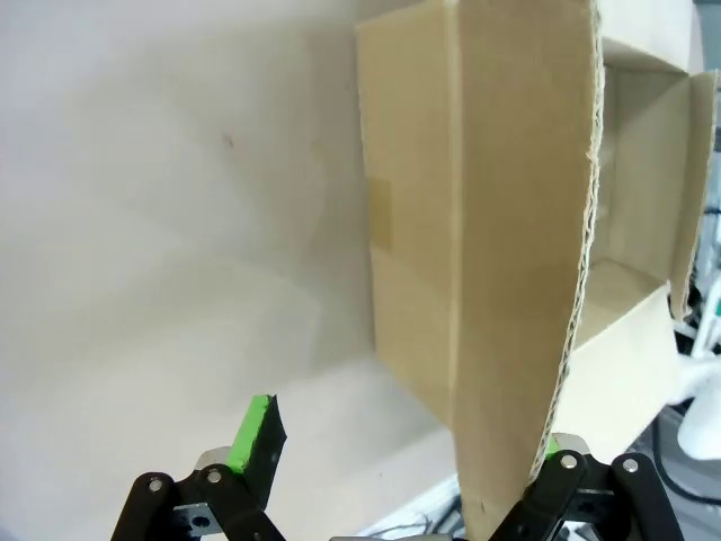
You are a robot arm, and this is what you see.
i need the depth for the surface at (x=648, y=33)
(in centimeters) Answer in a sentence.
Along the camera's viewing axis, the surface at (x=648, y=33) is 23.2 cm out.
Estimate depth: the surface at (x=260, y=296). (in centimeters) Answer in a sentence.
Along the camera's viewing axis, the surface at (x=260, y=296) is 26.6 cm out.
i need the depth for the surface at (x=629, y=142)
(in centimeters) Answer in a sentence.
The z-distance from the camera to the surface at (x=629, y=142) is 38.4 cm.
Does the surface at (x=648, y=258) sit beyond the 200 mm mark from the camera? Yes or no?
Yes.
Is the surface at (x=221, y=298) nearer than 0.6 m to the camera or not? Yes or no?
Yes.
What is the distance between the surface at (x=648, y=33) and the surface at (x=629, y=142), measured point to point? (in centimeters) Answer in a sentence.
In the real scene, the surface at (x=648, y=33) and the surface at (x=629, y=142) are separated by 17.4 cm, point to point.
